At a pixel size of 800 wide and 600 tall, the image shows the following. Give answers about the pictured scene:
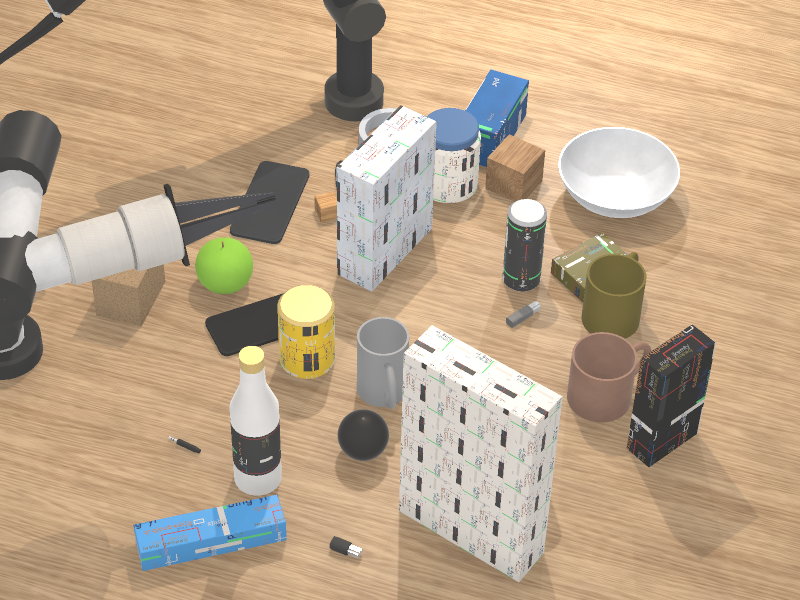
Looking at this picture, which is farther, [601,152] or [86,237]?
[601,152]

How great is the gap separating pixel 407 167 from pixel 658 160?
430mm

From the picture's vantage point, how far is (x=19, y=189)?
2.338 m

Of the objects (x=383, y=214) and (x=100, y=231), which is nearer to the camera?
(x=100, y=231)

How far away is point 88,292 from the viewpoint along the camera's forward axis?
2.735 metres

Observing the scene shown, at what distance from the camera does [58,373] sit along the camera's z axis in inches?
103.65

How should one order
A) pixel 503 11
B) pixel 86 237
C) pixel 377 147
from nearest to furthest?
pixel 86 237
pixel 377 147
pixel 503 11

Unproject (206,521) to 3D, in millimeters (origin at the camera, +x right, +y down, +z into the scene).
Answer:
(-236, 270, 2423)

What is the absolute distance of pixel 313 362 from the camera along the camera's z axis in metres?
2.607

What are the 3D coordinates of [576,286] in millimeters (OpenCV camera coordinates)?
(242, -19, 2733)

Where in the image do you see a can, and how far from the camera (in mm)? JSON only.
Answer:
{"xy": [524, 245], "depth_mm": 2680}

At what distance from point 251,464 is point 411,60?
2.883 feet

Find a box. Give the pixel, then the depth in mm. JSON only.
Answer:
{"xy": [670, 395], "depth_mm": 2456}

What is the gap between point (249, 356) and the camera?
2.351 meters

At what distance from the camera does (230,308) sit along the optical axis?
271.9 centimetres

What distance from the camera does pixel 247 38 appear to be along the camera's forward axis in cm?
311.8

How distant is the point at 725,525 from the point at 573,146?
667 mm

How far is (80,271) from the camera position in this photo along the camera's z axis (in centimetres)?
231.5

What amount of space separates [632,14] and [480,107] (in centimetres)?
40.8
